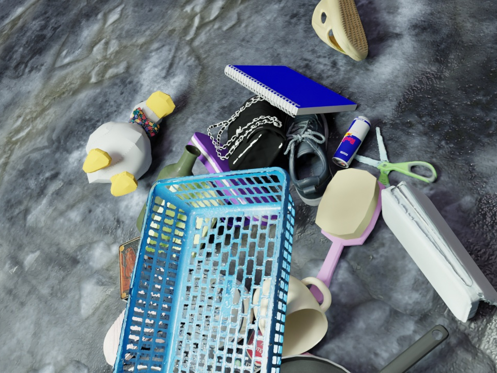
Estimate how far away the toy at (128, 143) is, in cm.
106.3
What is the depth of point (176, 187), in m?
0.819
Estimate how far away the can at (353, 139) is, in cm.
84.9
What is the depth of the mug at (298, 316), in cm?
72.8
